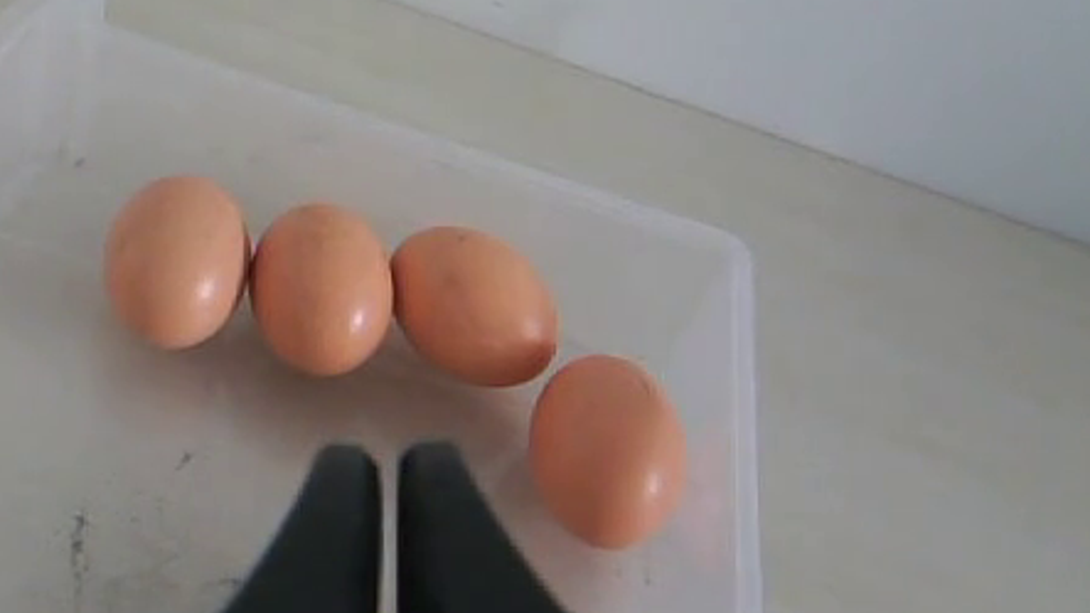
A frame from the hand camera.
Question: The brown egg at 604,427 less wide than 0.11 metres? Reply YES or NO.
Answer: YES.

Question: Please tell me the depth of the brown egg at 604,427 as seen from the camera. Use metres. Number only.
Answer: 0.333

